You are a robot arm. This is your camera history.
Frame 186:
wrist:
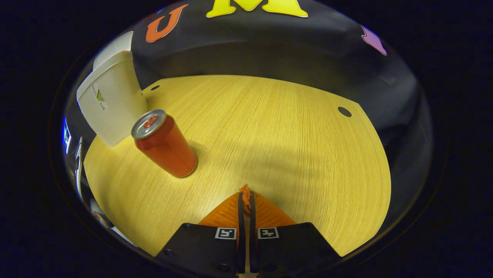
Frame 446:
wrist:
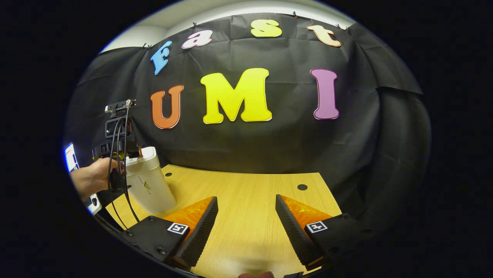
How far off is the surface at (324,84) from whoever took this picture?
46.6 centimeters
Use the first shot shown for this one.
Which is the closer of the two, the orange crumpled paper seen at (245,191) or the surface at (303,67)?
the orange crumpled paper seen at (245,191)
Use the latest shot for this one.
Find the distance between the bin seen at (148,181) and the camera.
32.9 centimeters
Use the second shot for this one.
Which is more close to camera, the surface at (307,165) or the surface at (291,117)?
the surface at (291,117)
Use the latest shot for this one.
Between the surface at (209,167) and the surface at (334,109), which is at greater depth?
the surface at (209,167)
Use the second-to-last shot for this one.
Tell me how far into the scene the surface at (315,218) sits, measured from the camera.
13.4 centimeters
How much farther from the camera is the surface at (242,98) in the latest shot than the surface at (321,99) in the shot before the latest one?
20.1 centimeters
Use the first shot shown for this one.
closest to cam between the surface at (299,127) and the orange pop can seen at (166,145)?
the orange pop can seen at (166,145)
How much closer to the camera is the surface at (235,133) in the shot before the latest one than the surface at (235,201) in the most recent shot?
24.9 centimeters
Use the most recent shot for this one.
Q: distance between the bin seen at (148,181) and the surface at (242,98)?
57.5 centimeters
